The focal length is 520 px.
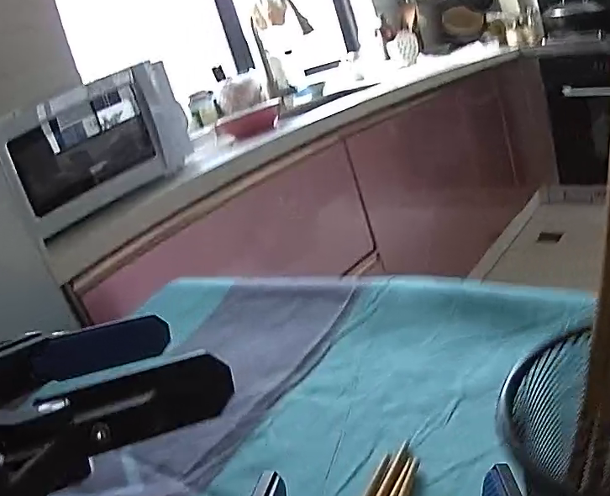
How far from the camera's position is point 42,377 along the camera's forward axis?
0.171 metres

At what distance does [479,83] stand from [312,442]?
5.888 feet

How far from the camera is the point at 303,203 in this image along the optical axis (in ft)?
3.586

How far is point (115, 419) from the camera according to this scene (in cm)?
10.3

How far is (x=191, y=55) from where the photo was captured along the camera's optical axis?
1684 millimetres

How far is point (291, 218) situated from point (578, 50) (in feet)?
5.374

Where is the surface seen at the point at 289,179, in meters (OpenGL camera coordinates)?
(-0.034, 0.142, -1.063)

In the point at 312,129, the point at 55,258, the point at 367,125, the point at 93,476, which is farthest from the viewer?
the point at 367,125

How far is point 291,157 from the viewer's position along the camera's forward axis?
107.4cm

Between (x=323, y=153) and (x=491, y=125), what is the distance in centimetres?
101.8

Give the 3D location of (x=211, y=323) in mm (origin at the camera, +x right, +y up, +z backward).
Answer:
(-90, -69, -484)

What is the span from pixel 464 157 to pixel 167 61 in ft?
3.427

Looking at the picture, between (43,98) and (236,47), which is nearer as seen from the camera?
(43,98)

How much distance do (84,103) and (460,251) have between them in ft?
4.071

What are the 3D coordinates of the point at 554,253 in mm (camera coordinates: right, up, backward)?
(963, 7, -1848)

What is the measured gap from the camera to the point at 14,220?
0.617 metres

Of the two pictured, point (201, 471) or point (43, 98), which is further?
point (43, 98)

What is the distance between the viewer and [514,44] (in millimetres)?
2244

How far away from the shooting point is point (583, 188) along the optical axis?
7.028 feet

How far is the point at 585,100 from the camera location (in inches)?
77.11

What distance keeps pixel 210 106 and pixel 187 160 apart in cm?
50.5

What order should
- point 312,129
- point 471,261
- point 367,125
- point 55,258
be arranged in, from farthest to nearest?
point 471,261, point 367,125, point 312,129, point 55,258
